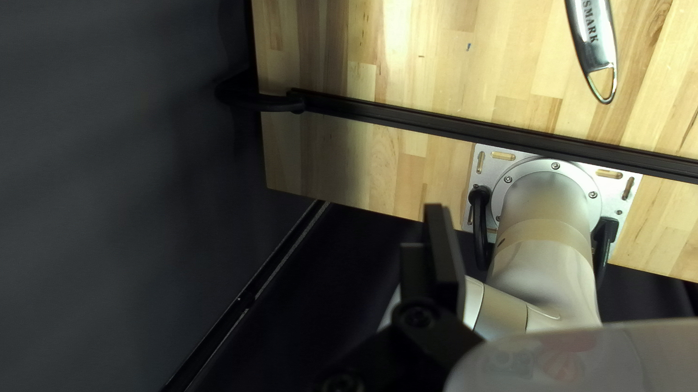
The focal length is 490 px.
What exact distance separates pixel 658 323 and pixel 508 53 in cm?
48.9

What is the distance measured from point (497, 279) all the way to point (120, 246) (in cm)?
42.7

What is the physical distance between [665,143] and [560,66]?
139 millimetres

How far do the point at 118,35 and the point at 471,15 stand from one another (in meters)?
0.359

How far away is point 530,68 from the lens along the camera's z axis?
1.691 ft

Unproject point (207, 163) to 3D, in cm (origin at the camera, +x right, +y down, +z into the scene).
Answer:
(-19.7, -4.5, 70.9)

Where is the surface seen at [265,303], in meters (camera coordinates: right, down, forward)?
(-0.156, 0.202, 0.925)

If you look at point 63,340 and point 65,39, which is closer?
point 65,39

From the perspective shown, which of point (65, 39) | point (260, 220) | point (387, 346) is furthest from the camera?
point (260, 220)

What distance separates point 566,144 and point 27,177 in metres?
0.532

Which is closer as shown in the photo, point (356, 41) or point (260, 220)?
point (356, 41)

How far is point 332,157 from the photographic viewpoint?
0.659m

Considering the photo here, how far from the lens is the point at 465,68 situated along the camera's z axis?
21.30 inches

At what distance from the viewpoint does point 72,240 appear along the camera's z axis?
51.9 centimetres

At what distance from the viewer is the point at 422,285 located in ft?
0.381

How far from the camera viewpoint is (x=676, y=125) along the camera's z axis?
0.490 metres

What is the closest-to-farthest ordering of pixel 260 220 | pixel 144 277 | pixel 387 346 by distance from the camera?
pixel 387 346 → pixel 144 277 → pixel 260 220

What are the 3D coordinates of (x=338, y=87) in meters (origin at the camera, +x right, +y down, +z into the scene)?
(-0.012, -0.131, 0.608)

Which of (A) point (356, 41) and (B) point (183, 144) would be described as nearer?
(A) point (356, 41)

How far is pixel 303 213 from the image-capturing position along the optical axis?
3.551ft

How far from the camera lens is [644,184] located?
0.525 meters

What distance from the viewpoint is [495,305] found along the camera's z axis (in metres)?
0.337

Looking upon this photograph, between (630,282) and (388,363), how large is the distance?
92.3 cm
